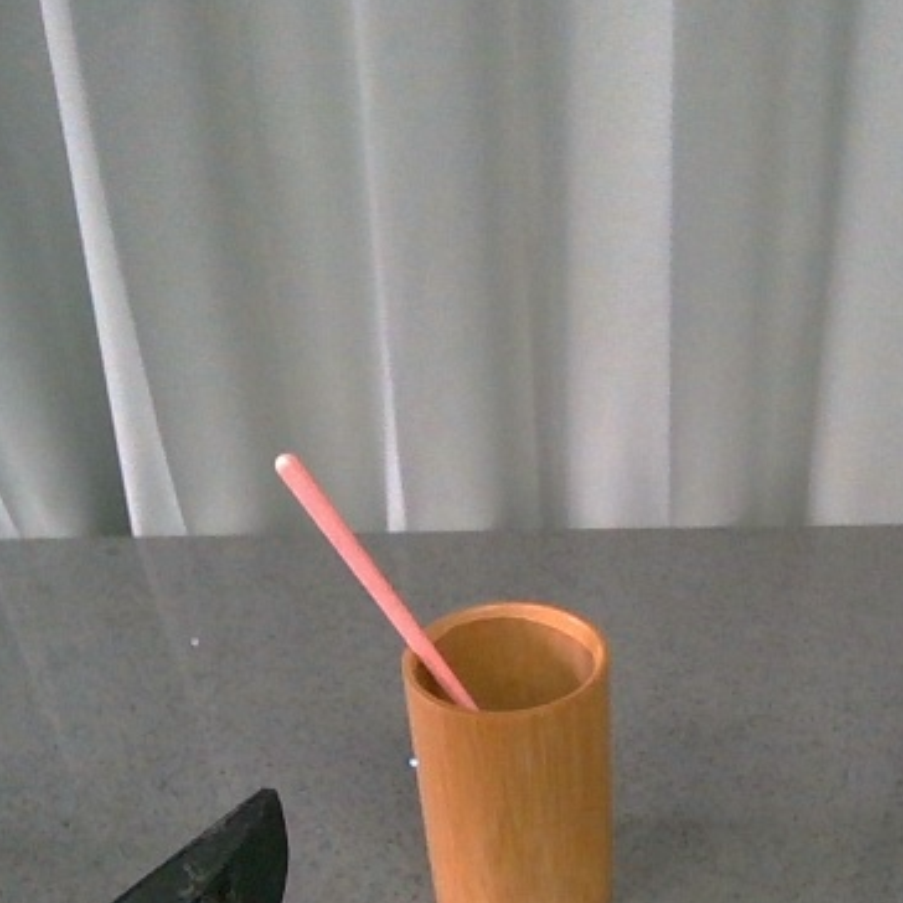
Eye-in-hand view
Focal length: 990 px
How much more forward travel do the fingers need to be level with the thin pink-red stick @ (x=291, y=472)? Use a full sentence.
The approach depth from the fingertips to the thin pink-red stick @ (x=291, y=472) is about 21.3 cm.
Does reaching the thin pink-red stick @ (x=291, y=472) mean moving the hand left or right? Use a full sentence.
The thin pink-red stick @ (x=291, y=472) is positioned to the gripper's left.
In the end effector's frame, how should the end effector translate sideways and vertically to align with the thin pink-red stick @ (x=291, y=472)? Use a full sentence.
Move the gripper 10.4 cm to the left and 5.2 cm down.
